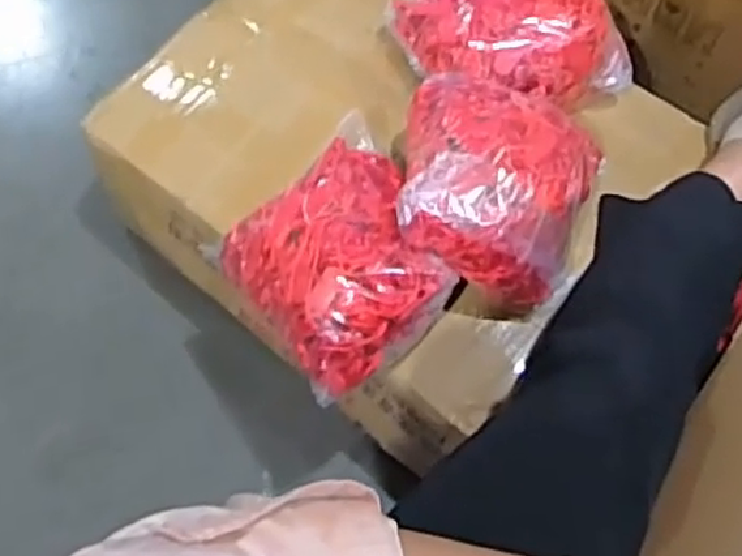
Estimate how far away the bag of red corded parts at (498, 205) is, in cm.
85.8
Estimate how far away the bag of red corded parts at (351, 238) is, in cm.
86.3
